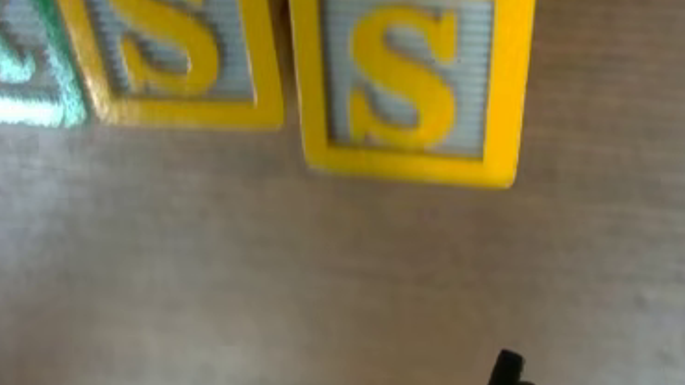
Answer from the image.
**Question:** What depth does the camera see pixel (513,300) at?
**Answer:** 0.135 metres

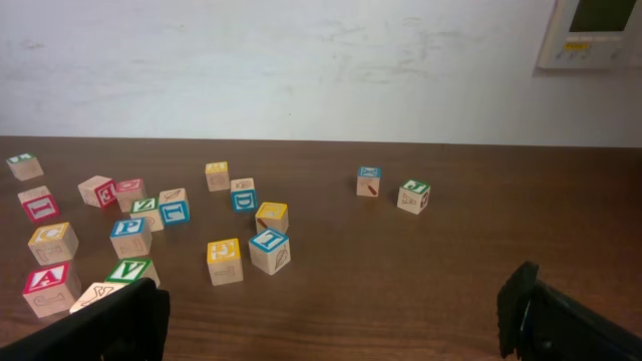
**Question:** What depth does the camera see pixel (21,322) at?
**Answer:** 0.283 metres

